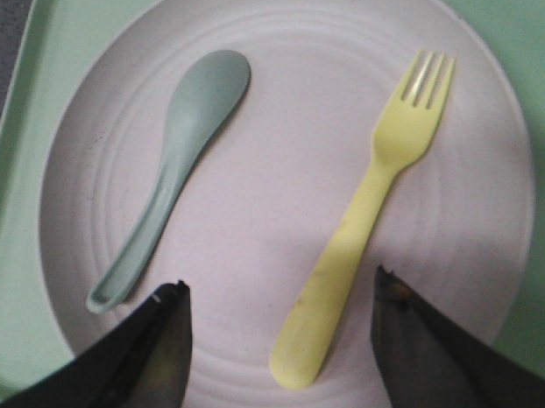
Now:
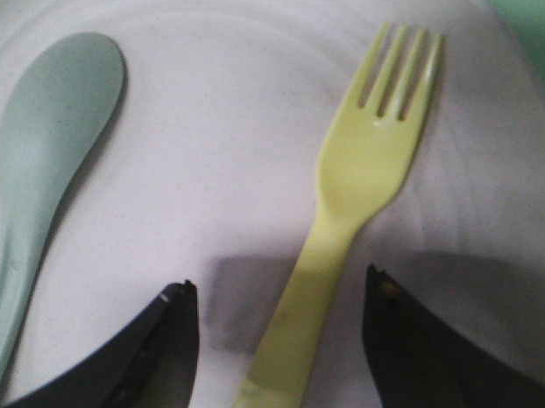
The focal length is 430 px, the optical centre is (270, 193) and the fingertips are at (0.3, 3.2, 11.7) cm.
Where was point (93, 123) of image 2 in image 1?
[227, 103]
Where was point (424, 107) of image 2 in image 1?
[443, 101]
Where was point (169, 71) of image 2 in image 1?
[278, 75]
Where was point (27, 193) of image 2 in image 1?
[182, 141]
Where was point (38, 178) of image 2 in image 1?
[190, 132]
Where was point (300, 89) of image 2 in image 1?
[363, 90]
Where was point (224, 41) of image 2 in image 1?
[316, 59]
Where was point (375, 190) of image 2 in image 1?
[409, 151]
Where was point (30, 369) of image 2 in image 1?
[163, 263]
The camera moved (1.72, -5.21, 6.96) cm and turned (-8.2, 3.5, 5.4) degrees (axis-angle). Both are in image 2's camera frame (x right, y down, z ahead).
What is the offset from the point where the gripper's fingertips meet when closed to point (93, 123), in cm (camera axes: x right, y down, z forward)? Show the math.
Match in image 1: (227, 103)
Lens distortion: small
Without the rotation = (227, 103) rotated by (8.2, -3.5, -5.4) degrees = (186, 41)
Parallax in x = 186 - 93 = 93 px
Pixels from centre = 186 - 270 = -84 px
Depth = (focal length * move right - pixels from centre * move ahead) / parallax = (430 * 1.72 - (-84) * 6.96) / 93 = (739.6 - (-584.64)) / 93 = 1324.24 / 93 = 14.2 cm
Right of the camera = (x - centre x) * depth / focal length = (93 - 270) * 14.2 / 430 = -5.8 cm
Down from the camera = (y - centre y) * depth / focal length = (123 - 193) * 14.2 / 430 = -2.3 cm
Offset = (right, down, depth) - fingertips = (-5.8, -2.3, 14.2) - (0.3, 3.2, 11.7) = (-6.1, -5.5, 2.5) cm
Between the fingers? no
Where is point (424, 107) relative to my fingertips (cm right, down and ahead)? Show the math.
Match in image 1: (443, 101)
Lens distortion: small
Without the rotation = (443, 101) rotated by (8.2, -3.5, -5.4) degrees = (408, 22)
Parallax in y = 22 - 107 = -85 px
Pixels from centre = 22 - 193 = -171 px
Depth = (focal length * move down - pixels from centre * move ahead) / parallax = (430 * (-5.21) - (-171) * 6.96) / (-85) = (-2240.3 - (-1190.16)) / (-85) = -1050.14 / (-85) = 12.4 cm
Right of the camera = (x - centre x) * depth / focal length = (424 - 270) * 12.4 / 430 = 4.4 cm
Down from the camera = (y - centre y) * depth / focal length = (107 - 193) * 12.4 / 430 = -2.5 cm
Offset = (right, down, depth) - fingertips = (4.4, -2.5, 12.4) - (0.3, 3.2, 11.7) = (4.1, -5.7, 0.7) cm
Between the fingers? no
